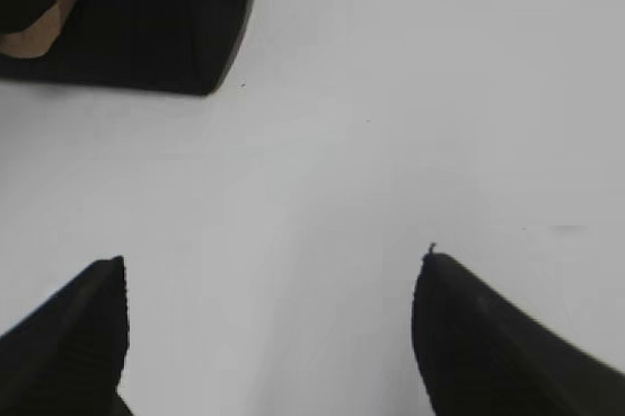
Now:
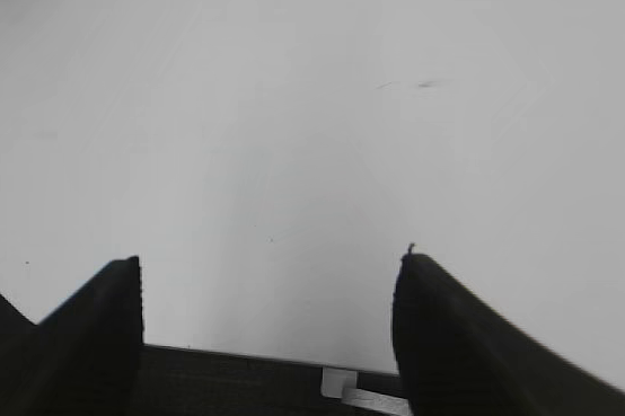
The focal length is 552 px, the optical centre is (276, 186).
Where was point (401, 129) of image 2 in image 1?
[534, 275]
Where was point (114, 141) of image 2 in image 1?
[242, 257]
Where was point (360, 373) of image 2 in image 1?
out of view
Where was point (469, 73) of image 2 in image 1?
[611, 223]
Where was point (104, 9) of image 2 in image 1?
[245, 131]
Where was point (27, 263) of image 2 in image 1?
[150, 370]
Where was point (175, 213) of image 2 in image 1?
[293, 337]
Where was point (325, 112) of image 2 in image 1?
[452, 248]
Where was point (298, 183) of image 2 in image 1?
hidden
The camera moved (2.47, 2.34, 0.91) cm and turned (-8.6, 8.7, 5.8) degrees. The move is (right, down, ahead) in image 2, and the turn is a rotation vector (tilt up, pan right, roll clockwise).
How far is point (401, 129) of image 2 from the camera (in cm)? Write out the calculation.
Match in image 1: (534, 275)
Lens distortion: small
Without the rotation = (534, 275) rotated by (8.6, -8.7, -5.8) degrees = (439, 168)
Disparity in y = 168 - 129 = 39 px
Pixels from centre = 168 - 186 = -18 px
Depth = (focal length * move down - pixels from centre * move ahead) / disparity = (552 * 2.34 - (-18) * 0.91) / 39 = (1291.68 - (-16.38)) / 39 = 1308.06 / 39 = 33.5 cm
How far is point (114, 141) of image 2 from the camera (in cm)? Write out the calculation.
Match in image 1: (242, 257)
Lens distortion: small
Without the rotation = (242, 257) rotated by (8.6, -8.7, -5.8) degrees = (160, 182)
Disparity in x = 160 - 114 = 46 px
Pixels from centre = 160 - 276 = -116 px
Depth = (focal length * move right - pixels from centre * move ahead) / disparity = (552 * 2.47 - (-116) * 0.91) / 46 = (1363.44 - (-105.56)) / 46 = 1469 / 46 = 31.9 cm
